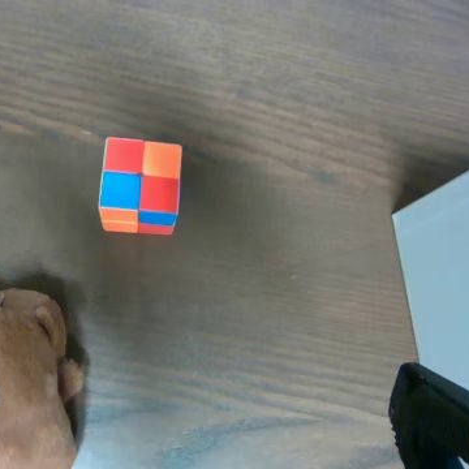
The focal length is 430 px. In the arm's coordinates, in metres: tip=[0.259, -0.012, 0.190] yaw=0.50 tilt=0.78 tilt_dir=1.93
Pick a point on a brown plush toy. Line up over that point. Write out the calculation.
Brown plush toy: at (4, 331)
Going straight down, the gripper lands at: (141, 377)
Gap right in the image ≈ -0.073 m
Gap up in the image ≈ 0.021 m
Image right, in the arm's axes = (cos(yaw), sin(yaw)) = (cos(0.50), sin(0.50)) = (0.878, 0.479)
Image up, in the arm's axes = (-sin(yaw), cos(yaw)) = (-0.479, 0.878)
Move = gap right · image right + gap up · image up = -0.073 · (0.878, 0.479) + 0.021 · (-0.479, 0.878) = (-0.074, -0.017) m
Goal = tip + move = (0.259, -0.012) + (-0.074, -0.017) = (0.185, -0.029) m
Distance to move = √((-0.074)² + (-0.017)²) = 0.076 m
Lined up before the move (within 0.02 m)? 0.076 ≥ 0.02, so no
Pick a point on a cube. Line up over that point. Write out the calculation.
Cube: at (143, 163)
Going straight down, the gripper lands at: (141, 377)
Gap right in the image ≈ -0.006 m
Gap up in the image ≈ 0.130 m
Image right, in the arm's axes = (cos(yaw), sin(yaw)) = (cos(0.50), sin(0.50)) = (0.878, 0.479)
Image up, in the arm's axes = (-sin(yaw), cos(yaw)) = (-0.479, 0.878)
Move = gap right · image right + gap up · image up = -0.006 · (0.878, 0.479) + 0.130 · (-0.479, 0.878) = (-0.068, 0.111) m
Goal = tip + move = (0.259, -0.012) + (-0.068, 0.111) = (0.191, 0.099) m
Distance to move = √((-0.068)² + 0.111²) = 0.130 m
Lined up before the move (within 0.02 m)? 0.130 ≥ 0.02, so no
